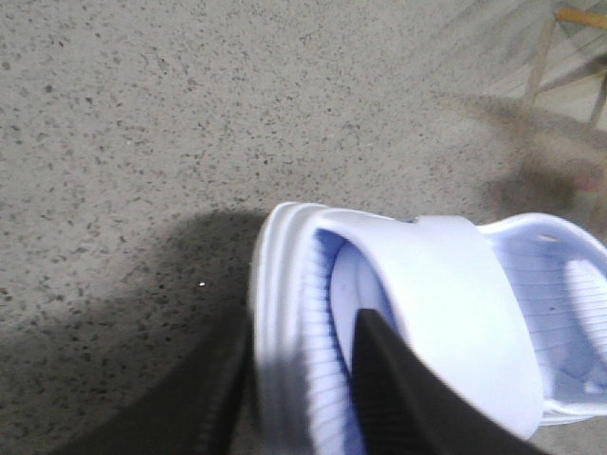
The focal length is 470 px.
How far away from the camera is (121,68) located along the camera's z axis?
206 millimetres

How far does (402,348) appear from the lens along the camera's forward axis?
93mm

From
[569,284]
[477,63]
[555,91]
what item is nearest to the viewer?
[569,284]

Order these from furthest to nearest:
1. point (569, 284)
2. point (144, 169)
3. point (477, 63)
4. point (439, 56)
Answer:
1. point (477, 63)
2. point (439, 56)
3. point (569, 284)
4. point (144, 169)

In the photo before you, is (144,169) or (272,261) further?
(144,169)

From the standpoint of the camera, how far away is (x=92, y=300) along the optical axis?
0.163 meters

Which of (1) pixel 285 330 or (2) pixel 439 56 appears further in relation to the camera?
(2) pixel 439 56

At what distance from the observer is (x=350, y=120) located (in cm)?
30.0

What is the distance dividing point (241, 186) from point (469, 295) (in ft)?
0.374

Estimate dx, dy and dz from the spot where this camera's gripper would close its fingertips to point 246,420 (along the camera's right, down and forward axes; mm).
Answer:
(-16, 27, 17)

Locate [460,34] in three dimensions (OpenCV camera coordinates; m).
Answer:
(0.158, -0.176, 0.476)

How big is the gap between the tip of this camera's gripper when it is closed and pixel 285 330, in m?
0.009

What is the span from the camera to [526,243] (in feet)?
0.766

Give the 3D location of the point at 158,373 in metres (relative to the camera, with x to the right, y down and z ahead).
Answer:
(-0.052, 0.058, 0.167)

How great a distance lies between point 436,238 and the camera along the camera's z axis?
0.173 meters

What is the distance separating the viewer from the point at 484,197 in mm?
375

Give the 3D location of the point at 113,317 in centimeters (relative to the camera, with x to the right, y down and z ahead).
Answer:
(-6.7, 3.8, 16.5)

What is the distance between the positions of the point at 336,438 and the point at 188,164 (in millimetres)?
132

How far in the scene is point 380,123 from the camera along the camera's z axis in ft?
1.053

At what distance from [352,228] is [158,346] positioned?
0.083 m

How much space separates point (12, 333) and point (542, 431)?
307 millimetres

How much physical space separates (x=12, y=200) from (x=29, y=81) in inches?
1.95

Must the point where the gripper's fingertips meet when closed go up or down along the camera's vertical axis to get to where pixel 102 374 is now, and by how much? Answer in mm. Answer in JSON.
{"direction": "down", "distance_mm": 22}

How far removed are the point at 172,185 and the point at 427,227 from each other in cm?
10.7

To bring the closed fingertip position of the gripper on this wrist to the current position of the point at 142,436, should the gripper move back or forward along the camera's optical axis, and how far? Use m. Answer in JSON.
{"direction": "back", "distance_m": 0.053}

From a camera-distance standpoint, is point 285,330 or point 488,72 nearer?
point 285,330

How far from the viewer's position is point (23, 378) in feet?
0.466
